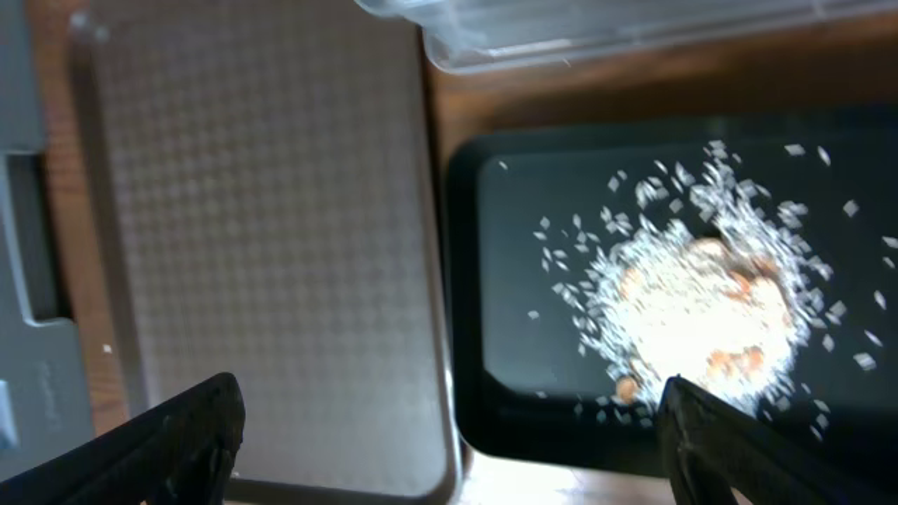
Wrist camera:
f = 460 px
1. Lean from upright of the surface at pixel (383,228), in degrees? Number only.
90
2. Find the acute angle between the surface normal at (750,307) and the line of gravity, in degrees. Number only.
16
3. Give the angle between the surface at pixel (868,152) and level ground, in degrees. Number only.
1
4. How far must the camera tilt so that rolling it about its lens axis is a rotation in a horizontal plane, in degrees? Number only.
18
